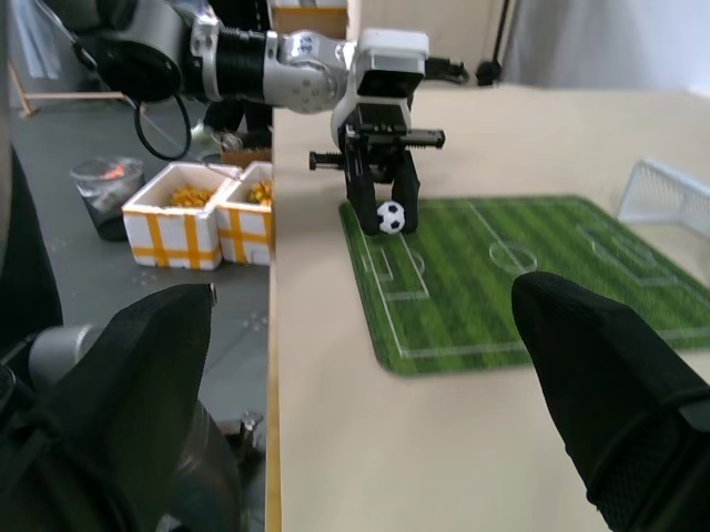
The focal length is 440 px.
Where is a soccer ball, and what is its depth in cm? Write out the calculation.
Location: (391, 213)
Endpoints: (391, 201), (391, 233)
Span in pixels = 233 - 201 = 32 px
Real span ≈ 2.2 cm
Depth = focal length · real span / span in pixels = 440 · 2.2 / 32 = 30.3 cm
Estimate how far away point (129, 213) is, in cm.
139.5
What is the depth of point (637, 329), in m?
0.07
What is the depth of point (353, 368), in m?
0.23
